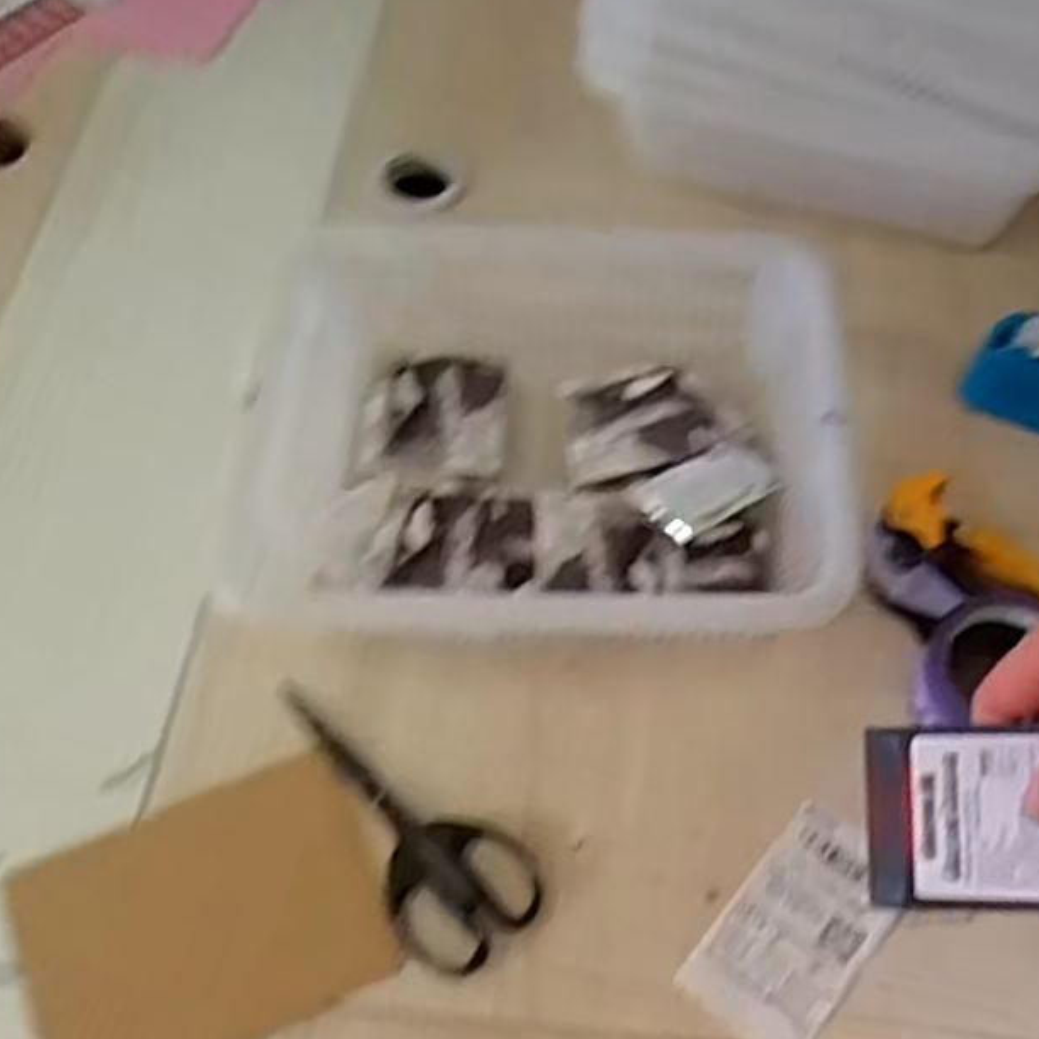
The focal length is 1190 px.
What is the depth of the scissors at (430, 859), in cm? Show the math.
Edge pixels: (286, 705), (545, 877)
Actual span parallel to the image plane ~ 17.5 cm
Span in the image = sqrt((545 - 286)**2 + (877 - 705)**2) = 311 px
Distance = focal length * actual span / span in the image = 1190 * 17.5 / 311 = 67.0 cm
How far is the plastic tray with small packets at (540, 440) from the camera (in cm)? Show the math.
Edge pixels: (243, 456), (857, 456)
Actual span parallel to the image plane ~ 37.1 cm
Span in the image = 857 - 243 = 614 px
Distance = focal length * actual span / span in the image = 1190 * 37.1 / 614 = 71.9 cm
